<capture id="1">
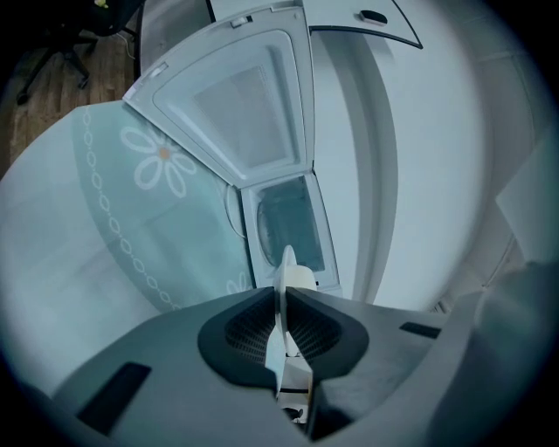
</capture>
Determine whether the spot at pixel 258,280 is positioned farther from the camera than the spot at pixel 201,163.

Yes.

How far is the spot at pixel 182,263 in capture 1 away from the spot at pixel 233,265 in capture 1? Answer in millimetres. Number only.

151

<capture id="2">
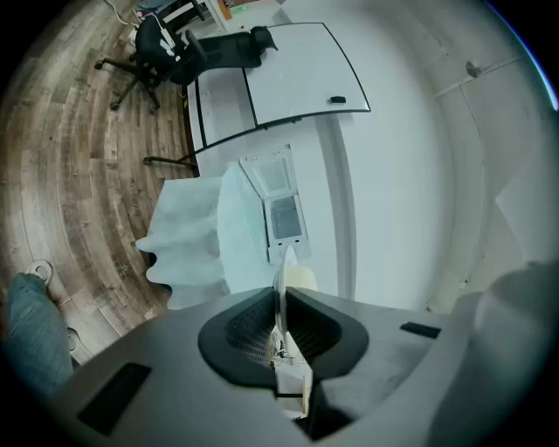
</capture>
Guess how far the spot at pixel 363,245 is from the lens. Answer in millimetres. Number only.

1140

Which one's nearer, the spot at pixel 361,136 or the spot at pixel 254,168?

spot at pixel 254,168

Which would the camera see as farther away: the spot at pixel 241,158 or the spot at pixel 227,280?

spot at pixel 241,158

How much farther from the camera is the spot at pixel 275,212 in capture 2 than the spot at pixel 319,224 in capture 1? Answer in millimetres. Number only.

567

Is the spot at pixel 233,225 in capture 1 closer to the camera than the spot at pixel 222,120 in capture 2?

Yes.

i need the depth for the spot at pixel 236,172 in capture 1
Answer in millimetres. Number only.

326

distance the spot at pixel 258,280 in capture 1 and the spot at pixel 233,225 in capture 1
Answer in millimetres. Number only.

177

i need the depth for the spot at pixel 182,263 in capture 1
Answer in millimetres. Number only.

178

